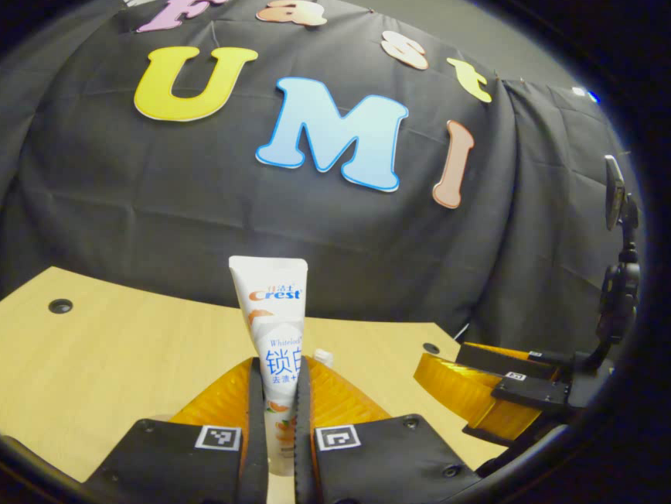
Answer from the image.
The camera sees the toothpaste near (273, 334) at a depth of 11 cm.
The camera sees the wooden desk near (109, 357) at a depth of 22 cm.
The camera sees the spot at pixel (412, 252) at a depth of 82 cm.
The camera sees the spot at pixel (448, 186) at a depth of 79 cm.
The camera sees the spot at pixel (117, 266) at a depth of 51 cm.
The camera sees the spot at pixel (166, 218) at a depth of 56 cm.
